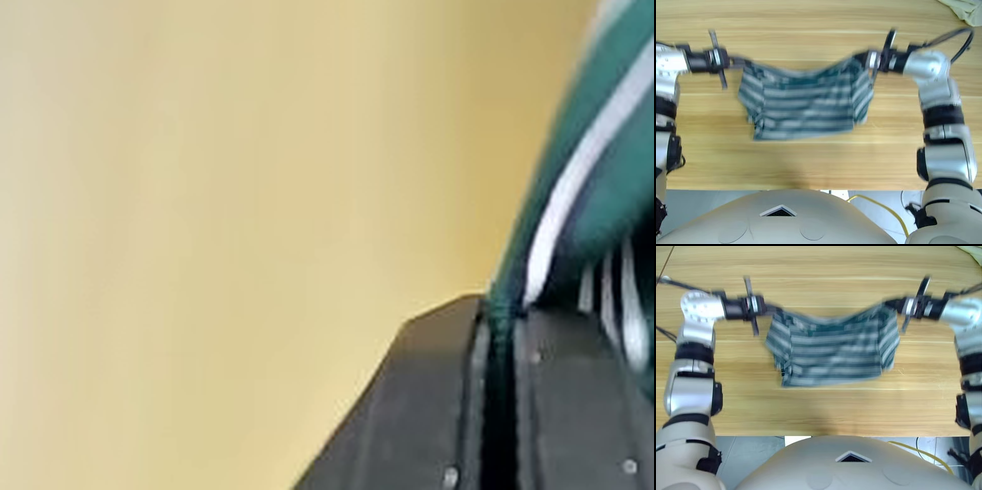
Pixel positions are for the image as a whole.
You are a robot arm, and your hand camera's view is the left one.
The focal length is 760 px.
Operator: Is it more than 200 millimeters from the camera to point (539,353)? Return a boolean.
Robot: false
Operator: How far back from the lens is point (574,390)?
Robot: I'd estimate 68 millimeters.
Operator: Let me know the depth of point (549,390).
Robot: It's about 69 millimeters away.
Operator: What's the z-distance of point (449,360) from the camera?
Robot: Approximately 76 millimeters.
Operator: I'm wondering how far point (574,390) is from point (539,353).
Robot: Best guess: 7 millimeters.
